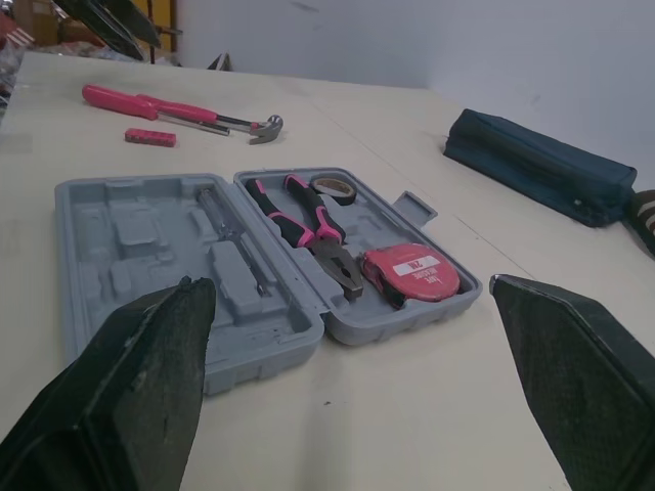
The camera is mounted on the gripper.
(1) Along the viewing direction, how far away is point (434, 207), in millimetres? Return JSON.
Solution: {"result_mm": 429}
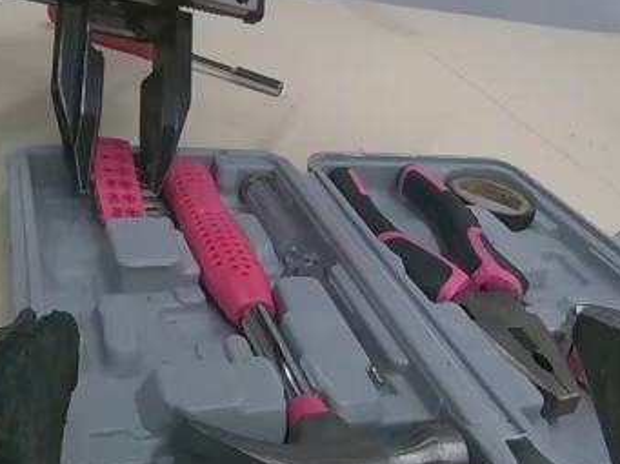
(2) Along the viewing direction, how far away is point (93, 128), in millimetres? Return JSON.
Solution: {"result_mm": 264}
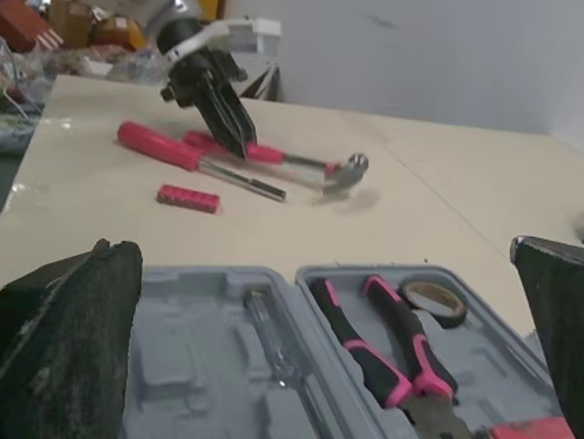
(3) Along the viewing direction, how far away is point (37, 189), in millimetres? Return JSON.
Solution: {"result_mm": 403}
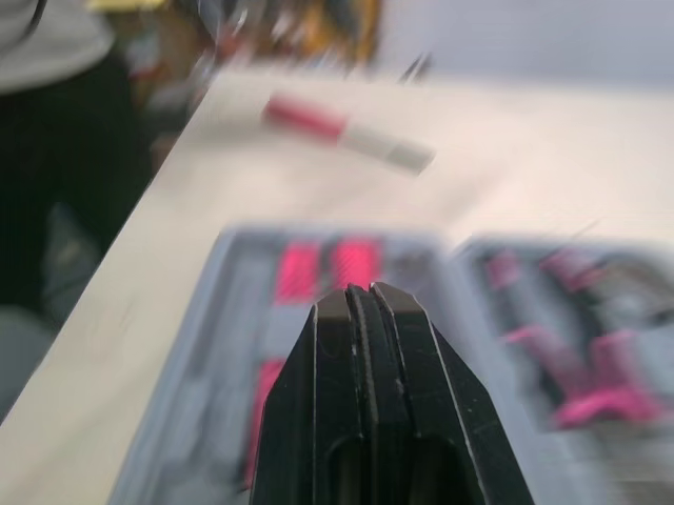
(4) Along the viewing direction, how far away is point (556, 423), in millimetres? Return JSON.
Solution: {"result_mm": 138}
